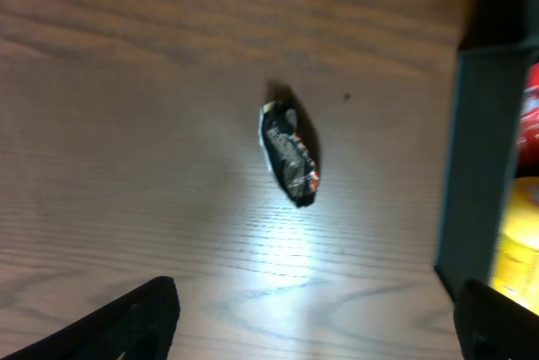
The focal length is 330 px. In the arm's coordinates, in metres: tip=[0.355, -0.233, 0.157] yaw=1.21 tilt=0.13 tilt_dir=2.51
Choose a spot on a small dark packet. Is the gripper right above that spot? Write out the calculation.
Small dark packet: at (289, 163)
Spot straight below the gripper: (305, 163)
Gap right in the image ≈ -0.011 m
Gap up in the image ≈ -0.002 m
Image right, in the arm's axes = (cos(yaw), sin(yaw)) = (cos(1.21), sin(1.21)) = (0.353, 0.936)
Image up, in the arm's axes = (-sin(yaw), cos(yaw)) = (-0.936, 0.353)
Move = gap right × image right + gap up × image up = -0.011 × (0.353, 0.936) + (-0.002) × (-0.936, 0.353) = (-0.002, -0.011) m
Target = tip + move = (0.355, -0.233) + (-0.002, -0.011) = (0.353, -0.244) m
Distance to move = √((-0.002)² + (-0.011)²) = 0.011 m
Lined up (within 0.02 m)? 0.011 < 0.02, so yes
